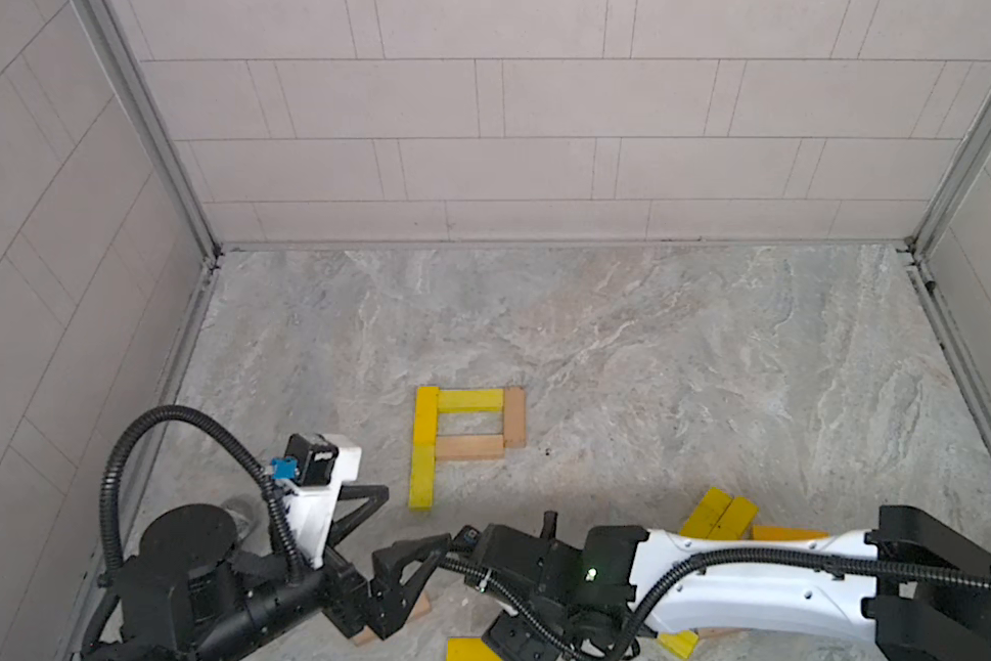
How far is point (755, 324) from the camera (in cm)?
113.1
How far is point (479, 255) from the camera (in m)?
1.218
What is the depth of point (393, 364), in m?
1.080
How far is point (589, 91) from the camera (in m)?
1.052
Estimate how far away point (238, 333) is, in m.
1.112
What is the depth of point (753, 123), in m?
1.096
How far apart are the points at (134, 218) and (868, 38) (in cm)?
102.0
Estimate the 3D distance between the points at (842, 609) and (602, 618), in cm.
18.3
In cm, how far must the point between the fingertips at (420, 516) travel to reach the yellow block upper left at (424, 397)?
39.8
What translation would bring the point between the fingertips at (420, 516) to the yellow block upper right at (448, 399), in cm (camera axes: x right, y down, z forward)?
-2.4, -4.8, 40.6
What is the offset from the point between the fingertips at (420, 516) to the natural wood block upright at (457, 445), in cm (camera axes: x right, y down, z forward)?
-0.6, 0.5, 35.2
